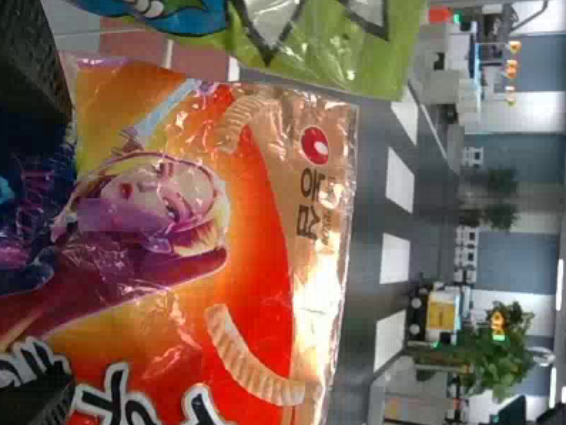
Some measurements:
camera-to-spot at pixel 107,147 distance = 166 millimeters
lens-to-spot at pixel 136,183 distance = 163 millimeters
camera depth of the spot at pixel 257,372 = 162 millimeters
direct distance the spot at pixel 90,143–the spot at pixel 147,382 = 71 millimeters
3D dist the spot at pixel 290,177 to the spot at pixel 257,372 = 59 millimeters
